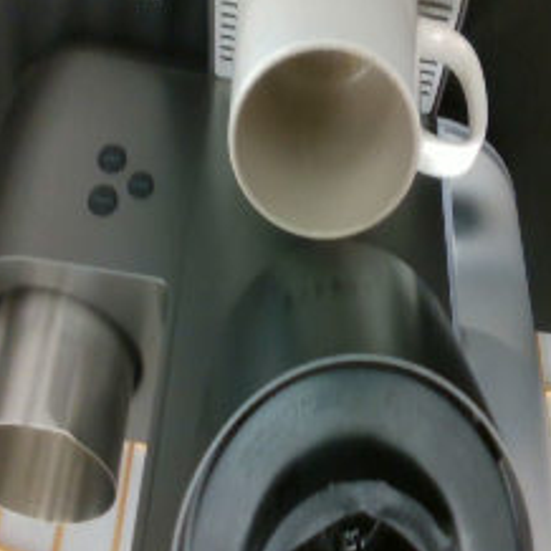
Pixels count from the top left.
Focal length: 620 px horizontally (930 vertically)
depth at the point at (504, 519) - 174 millimetres
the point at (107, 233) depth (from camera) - 347 millimetres
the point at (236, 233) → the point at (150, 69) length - 109 millimetres
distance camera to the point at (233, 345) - 201 millimetres
